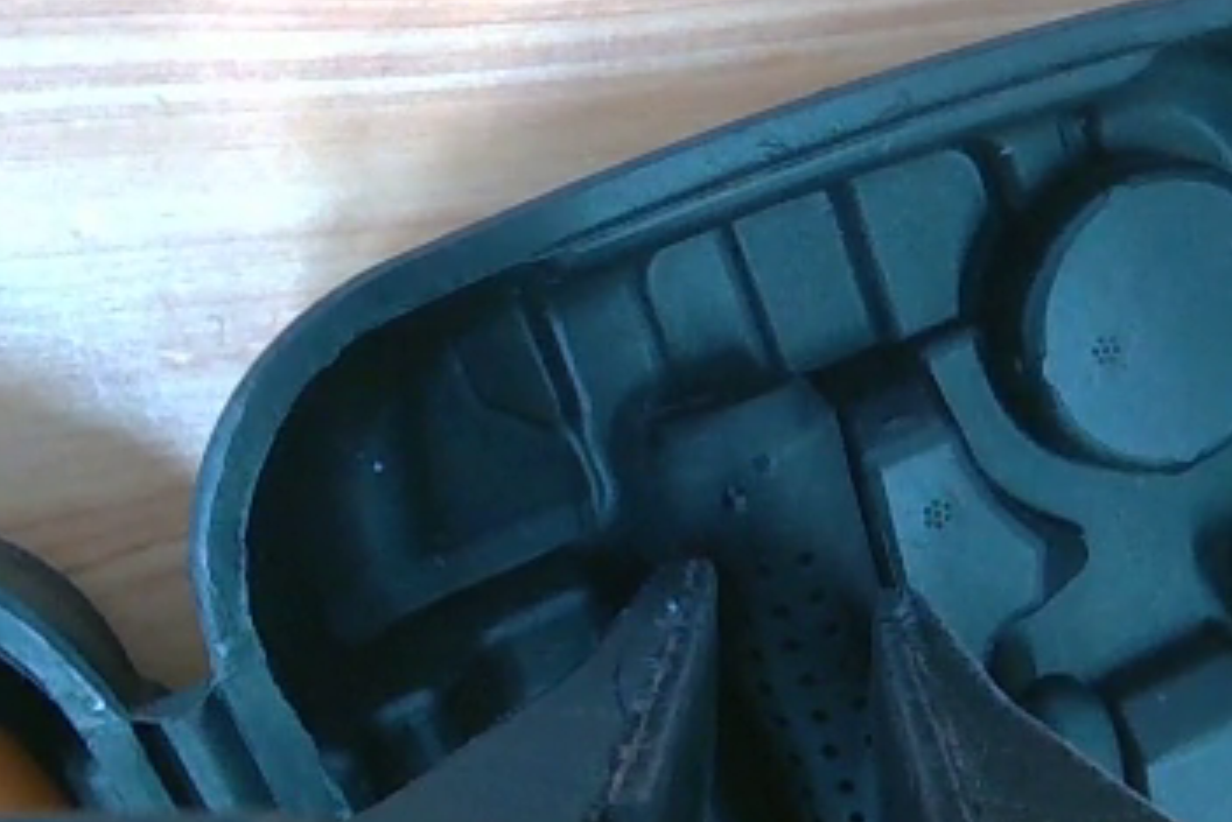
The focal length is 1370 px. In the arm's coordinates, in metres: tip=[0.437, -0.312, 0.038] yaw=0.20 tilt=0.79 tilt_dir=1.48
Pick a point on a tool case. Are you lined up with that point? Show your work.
Tool case: at (1076, 372)
Spot straight below the gripper: (791, 609)
Error right in the picture ≈ 0.033 m
Error up in the picture ≈ 0.026 m
Picture right, in the arm's axes = (cos(yaw), sin(yaw)) = (cos(0.20), sin(0.20)) = (0.980, 0.199)
Picture up, in the arm's axes = (-sin(yaw), cos(yaw)) = (-0.199, 0.980)
Move = error right × picture right + error up × picture up = 0.033 × (0.980, 0.199) + 0.026 × (-0.199, 0.980) = (0.027, 0.032) m
Goal = tip + move = (0.437, -0.312) + (0.027, 0.032) = (0.464, -0.280) m
Distance to move = √(0.027² + 0.032²) = 0.042 m
Lined up (within 0.02 m)? 0.042 ≥ 0.02, so no
